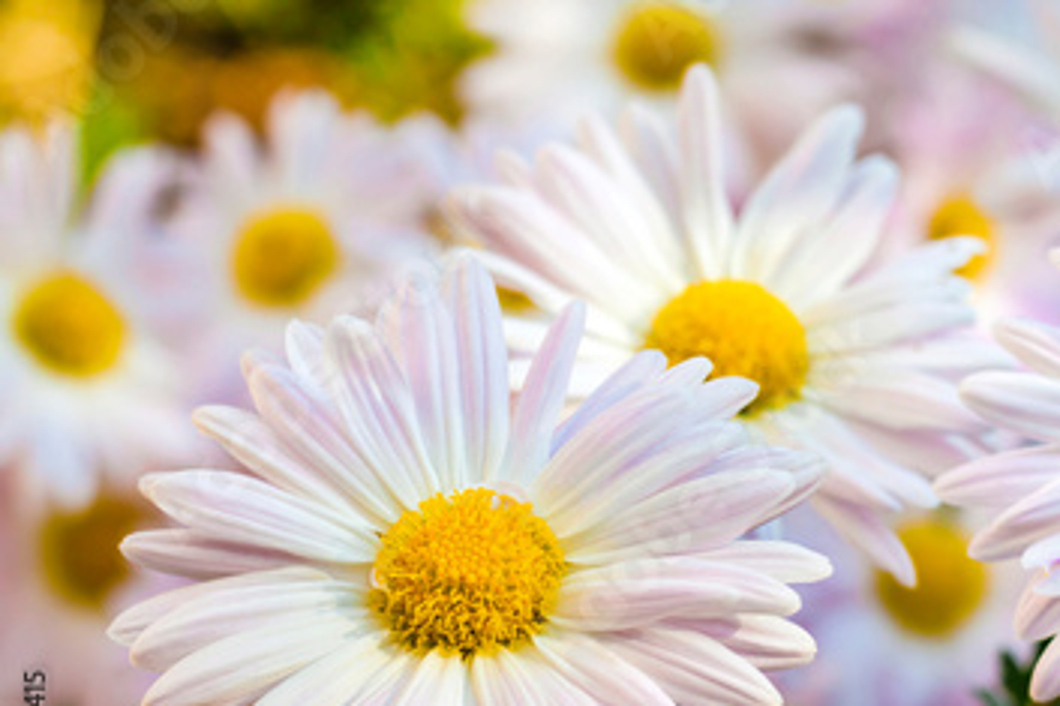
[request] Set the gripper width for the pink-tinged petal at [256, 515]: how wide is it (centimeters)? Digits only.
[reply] 0.5
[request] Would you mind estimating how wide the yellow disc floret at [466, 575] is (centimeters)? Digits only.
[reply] 1.6
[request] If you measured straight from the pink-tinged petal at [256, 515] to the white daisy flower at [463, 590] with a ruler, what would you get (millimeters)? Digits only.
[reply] 18
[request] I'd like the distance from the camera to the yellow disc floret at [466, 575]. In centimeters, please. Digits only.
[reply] 18.9
